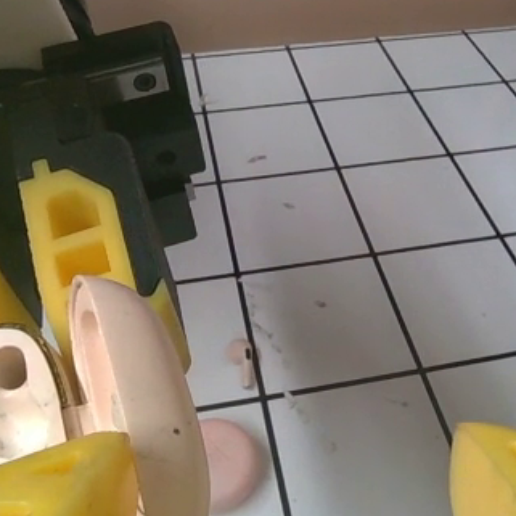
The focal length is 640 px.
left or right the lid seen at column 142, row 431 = Left
